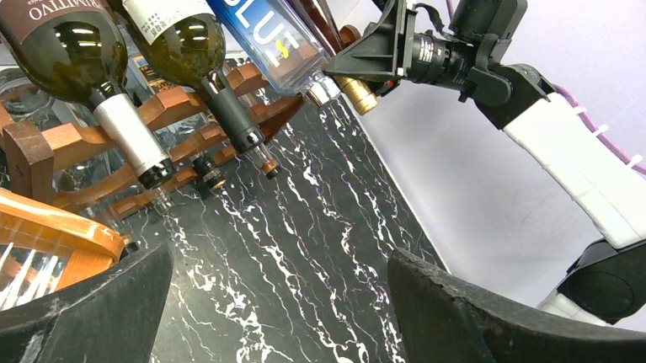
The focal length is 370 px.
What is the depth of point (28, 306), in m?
0.081
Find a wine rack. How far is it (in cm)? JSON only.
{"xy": [44, 152], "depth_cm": 22.5}
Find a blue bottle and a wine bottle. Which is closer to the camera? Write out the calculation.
Blue bottle: pixel (277, 41), depth ≈ 34.4 cm
Wine bottle: pixel (59, 34), depth ≈ 23.8 cm
Depths: 23.8 < 34.4
Closer to the camera: wine bottle
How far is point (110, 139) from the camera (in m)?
0.276
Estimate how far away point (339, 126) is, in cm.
83.3
